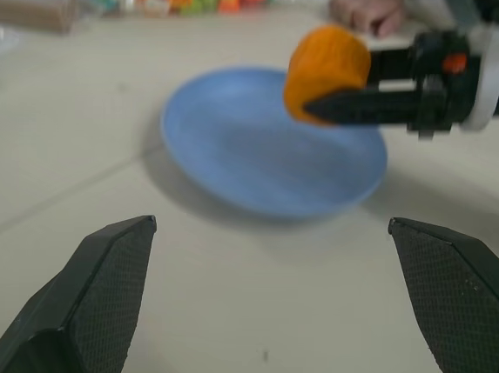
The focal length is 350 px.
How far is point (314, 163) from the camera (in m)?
0.289
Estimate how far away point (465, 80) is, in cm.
18.9
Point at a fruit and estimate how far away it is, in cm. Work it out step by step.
Location: (327, 65)
Opposite edges: (289, 112), (356, 37)
Apparent size = √((356 - 289)² + (112 - 37)²) = 101 px
True size ≈ 6.4 cm
Depth = focal length · true size / apparent size = 350 · 6.4 / 101 = 22.2 cm
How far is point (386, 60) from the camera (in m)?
0.240
